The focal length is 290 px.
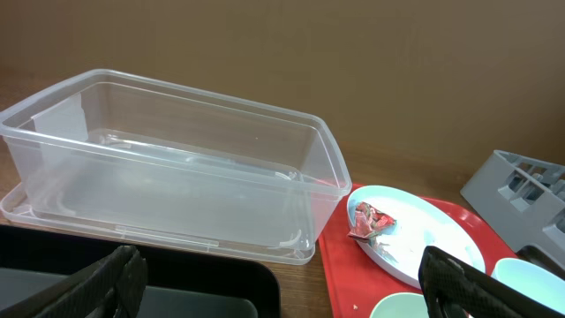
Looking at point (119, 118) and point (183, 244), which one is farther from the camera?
point (119, 118)

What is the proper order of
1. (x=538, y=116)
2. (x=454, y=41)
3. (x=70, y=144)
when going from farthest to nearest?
(x=538, y=116)
(x=454, y=41)
(x=70, y=144)

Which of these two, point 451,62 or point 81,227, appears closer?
point 81,227

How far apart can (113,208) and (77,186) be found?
3.6 centimetres

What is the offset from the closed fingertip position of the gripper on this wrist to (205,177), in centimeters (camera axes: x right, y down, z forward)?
(-6.6, -1.8, 15.3)

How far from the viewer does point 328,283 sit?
293mm

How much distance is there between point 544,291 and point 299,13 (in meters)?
0.524

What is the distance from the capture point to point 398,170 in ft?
1.882

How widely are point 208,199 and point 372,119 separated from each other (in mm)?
457

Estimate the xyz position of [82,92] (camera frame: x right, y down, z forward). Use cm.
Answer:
(-23.6, -8.0, 33.4)

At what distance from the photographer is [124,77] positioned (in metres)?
0.374

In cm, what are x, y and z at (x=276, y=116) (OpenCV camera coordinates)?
(-0.9, -6.2, 40.6)

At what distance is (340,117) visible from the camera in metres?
0.611

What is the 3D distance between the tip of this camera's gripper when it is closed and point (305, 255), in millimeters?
229

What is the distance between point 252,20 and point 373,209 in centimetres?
37.9

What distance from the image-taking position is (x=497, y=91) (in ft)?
1.978

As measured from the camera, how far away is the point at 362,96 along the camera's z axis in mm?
590

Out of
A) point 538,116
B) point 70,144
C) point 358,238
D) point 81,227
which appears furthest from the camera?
point 538,116

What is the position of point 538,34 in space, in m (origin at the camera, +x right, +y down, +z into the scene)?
(0.496, -0.243, 0.550)

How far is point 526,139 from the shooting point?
26.33 inches

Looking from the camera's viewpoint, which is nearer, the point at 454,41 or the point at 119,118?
the point at 119,118

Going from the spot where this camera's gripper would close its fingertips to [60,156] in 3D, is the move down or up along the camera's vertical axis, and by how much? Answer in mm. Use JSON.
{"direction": "up", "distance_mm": 37}

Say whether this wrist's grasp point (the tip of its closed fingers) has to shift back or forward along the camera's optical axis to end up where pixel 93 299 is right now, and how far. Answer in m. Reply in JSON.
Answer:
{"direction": "back", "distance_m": 0.024}

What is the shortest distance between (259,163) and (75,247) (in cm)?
26.3

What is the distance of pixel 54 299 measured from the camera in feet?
0.199

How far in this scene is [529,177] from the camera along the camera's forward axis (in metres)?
0.445

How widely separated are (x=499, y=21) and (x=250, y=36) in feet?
1.532
